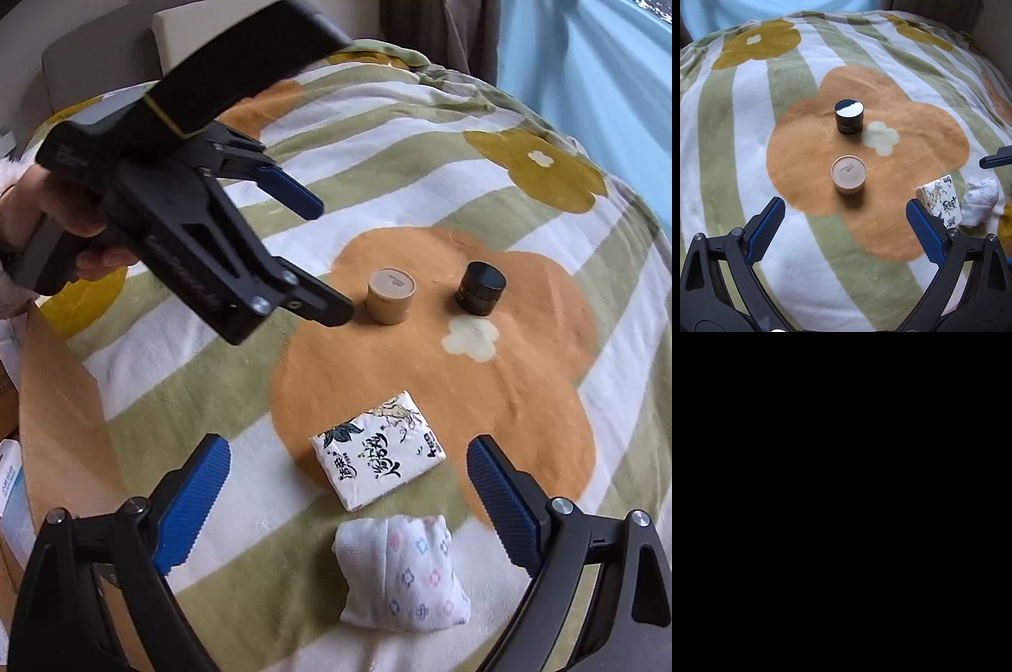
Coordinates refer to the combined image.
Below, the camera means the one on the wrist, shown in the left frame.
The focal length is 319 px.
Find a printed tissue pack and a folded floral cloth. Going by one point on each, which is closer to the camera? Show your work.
Printed tissue pack: pixel (378, 448), depth ≈ 16.5 cm
Folded floral cloth: pixel (400, 572), depth ≈ 11.9 cm
Depths: 11.9 < 16.5
Closer to the camera: folded floral cloth
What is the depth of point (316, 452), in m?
0.170
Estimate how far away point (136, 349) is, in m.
0.222
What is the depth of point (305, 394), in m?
0.202
